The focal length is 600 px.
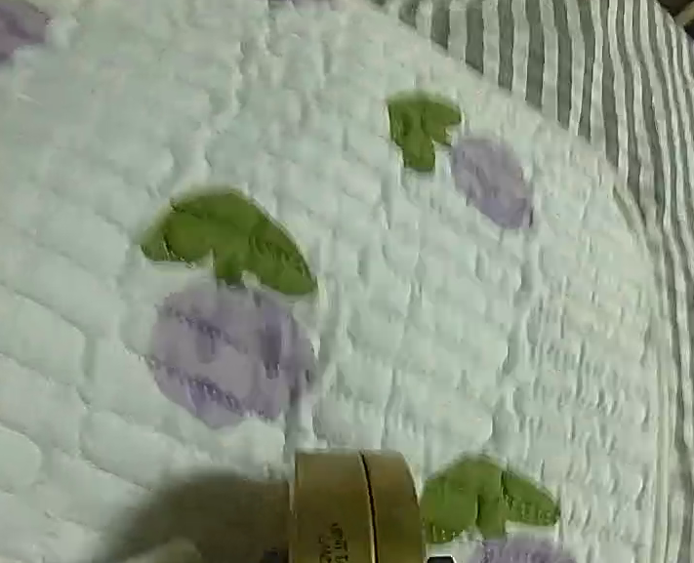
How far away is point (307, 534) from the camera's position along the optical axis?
0.343 feet

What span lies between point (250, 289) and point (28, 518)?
8.3 cm

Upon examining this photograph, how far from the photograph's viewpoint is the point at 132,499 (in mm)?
130

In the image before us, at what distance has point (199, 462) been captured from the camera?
140mm

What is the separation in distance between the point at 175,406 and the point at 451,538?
87mm

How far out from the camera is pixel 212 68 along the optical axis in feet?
0.614

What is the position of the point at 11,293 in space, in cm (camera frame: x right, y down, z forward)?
(-8.4, -0.1, 13.5)

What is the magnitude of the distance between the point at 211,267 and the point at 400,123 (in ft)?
0.303

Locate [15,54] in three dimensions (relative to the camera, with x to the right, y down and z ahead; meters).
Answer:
(-0.102, -0.077, 0.161)

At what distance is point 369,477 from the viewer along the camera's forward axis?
117mm

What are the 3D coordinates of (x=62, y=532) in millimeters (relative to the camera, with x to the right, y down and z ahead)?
(-67, 55, 120)

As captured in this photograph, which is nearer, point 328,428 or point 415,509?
point 415,509

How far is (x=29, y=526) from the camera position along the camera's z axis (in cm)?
11.7

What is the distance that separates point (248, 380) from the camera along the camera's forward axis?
154 mm

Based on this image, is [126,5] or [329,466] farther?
[126,5]

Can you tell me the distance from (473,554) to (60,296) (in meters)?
0.137

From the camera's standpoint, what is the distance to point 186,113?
0.579 feet

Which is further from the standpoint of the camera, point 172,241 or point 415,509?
point 172,241

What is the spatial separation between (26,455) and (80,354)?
0.028 meters

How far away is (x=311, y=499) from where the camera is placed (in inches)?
4.38
